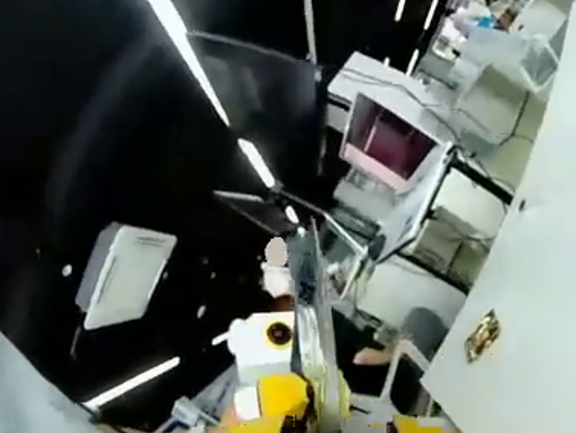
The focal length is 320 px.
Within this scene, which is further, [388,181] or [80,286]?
[80,286]

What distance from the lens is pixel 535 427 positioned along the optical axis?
0.494 ft

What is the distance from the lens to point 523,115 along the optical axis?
272.2 centimetres

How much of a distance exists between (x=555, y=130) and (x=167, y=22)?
1.844 meters

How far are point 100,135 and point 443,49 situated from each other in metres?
4.891

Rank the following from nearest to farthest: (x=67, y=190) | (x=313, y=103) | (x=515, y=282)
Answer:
(x=515, y=282) < (x=313, y=103) < (x=67, y=190)

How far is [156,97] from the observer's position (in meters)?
2.260

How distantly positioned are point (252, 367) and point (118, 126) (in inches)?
94.09

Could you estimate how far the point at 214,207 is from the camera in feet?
12.369

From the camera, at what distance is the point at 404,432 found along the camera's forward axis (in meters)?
0.078

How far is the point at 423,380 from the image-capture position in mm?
412

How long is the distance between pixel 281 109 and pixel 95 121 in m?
1.784

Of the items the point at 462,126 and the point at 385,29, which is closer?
the point at 462,126

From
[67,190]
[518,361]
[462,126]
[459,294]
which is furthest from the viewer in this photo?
[462,126]

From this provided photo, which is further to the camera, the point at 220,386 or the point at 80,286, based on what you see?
the point at 220,386

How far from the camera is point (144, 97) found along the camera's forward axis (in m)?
2.155

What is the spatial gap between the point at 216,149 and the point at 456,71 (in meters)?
2.565

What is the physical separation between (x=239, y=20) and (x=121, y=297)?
8.905 ft

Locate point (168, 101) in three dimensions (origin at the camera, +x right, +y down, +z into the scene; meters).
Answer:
(-0.981, -0.950, 2.392)

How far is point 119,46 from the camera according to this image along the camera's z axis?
1695 mm

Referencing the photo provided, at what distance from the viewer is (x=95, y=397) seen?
303.1 cm

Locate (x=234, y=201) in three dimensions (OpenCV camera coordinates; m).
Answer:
(-0.252, -0.075, 1.510)

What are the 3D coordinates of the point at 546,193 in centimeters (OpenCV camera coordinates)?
(35.3, -4.9, 34.5)
